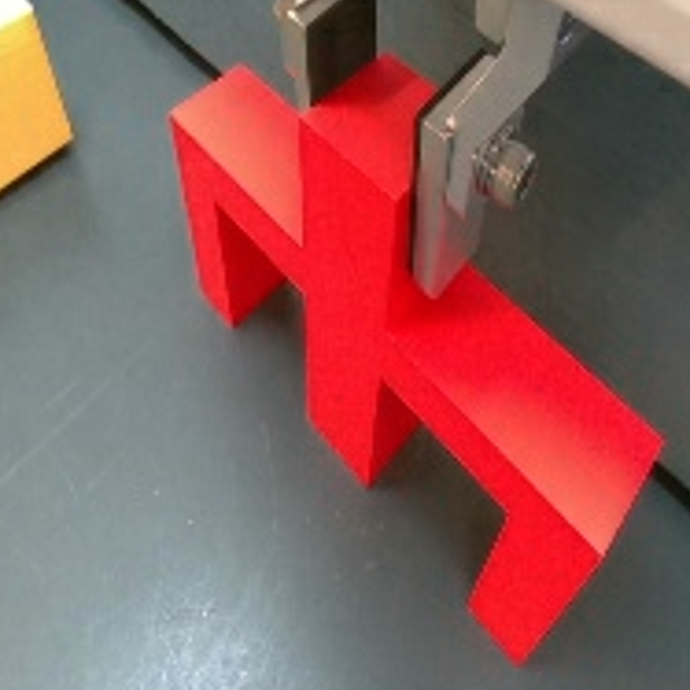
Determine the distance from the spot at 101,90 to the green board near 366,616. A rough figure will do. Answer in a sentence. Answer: I don't see any green board in this image.
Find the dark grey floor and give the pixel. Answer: 116,595
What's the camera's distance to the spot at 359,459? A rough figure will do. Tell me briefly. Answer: 19 centimeters from the camera.
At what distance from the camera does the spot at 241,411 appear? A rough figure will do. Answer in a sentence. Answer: The spot at 241,411 sits about 21 centimeters away.
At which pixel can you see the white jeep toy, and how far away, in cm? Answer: I can't tell, because I don't see any white jeep toy.
